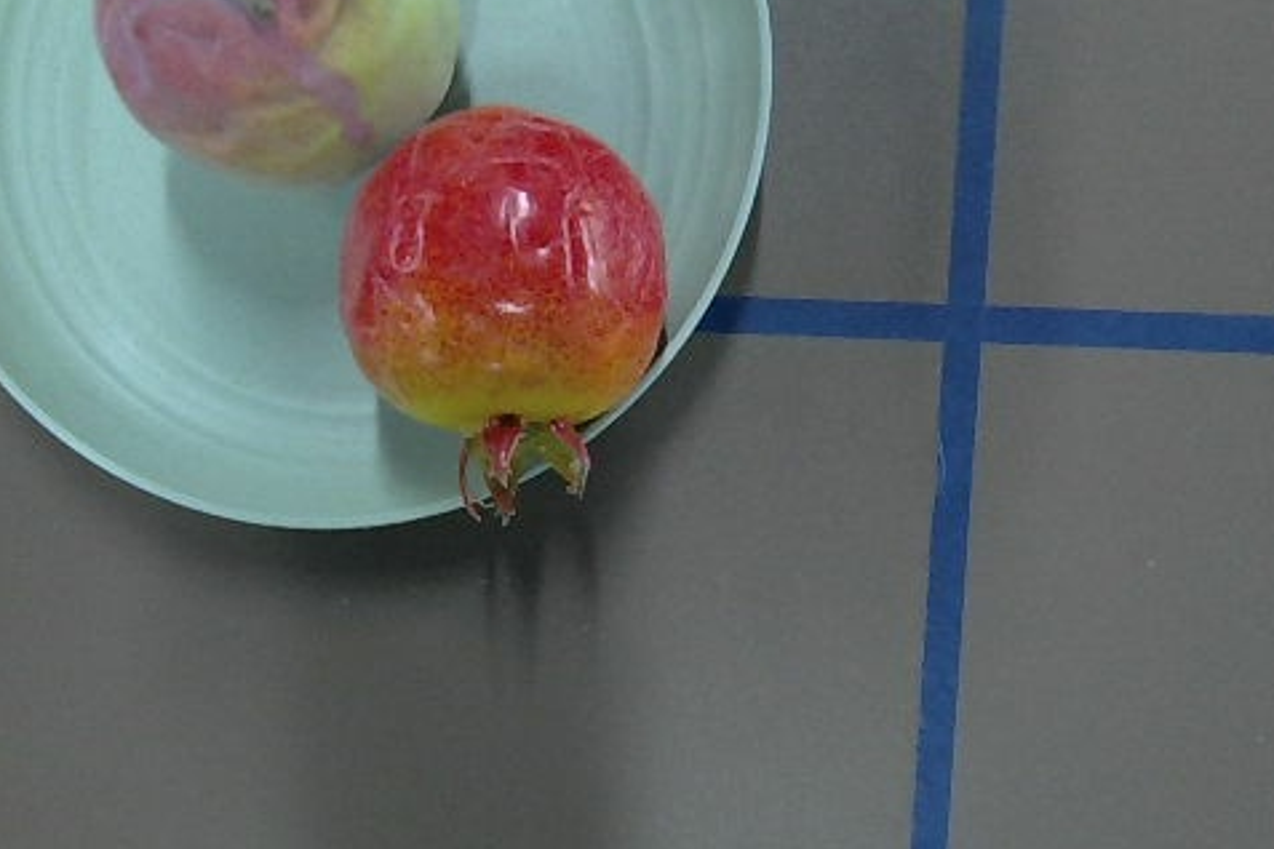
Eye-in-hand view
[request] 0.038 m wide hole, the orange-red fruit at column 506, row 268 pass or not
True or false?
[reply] false
